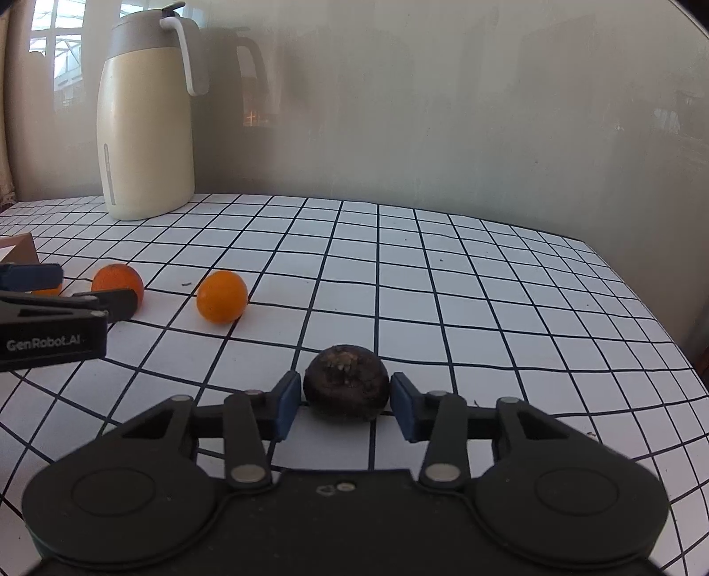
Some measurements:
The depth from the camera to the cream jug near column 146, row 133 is 12 inches.
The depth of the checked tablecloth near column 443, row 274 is 11 inches.
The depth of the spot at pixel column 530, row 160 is 16 inches.
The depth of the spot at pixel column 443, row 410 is 3 inches.
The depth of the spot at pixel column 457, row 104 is 15 inches.
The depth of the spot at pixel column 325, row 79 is 14 inches.
